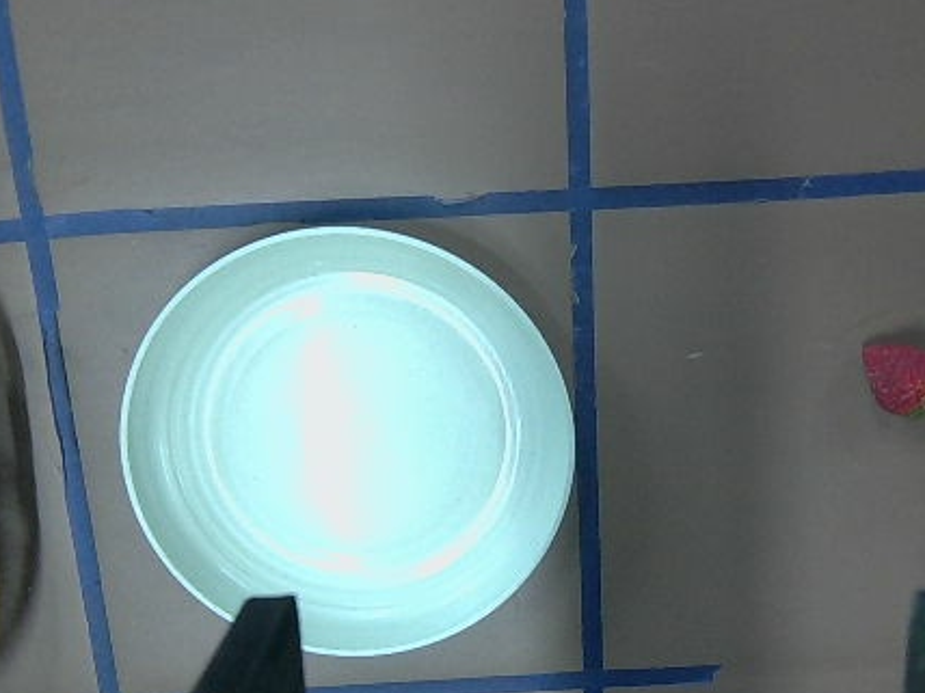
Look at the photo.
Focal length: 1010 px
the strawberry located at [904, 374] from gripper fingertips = 326 millimetres
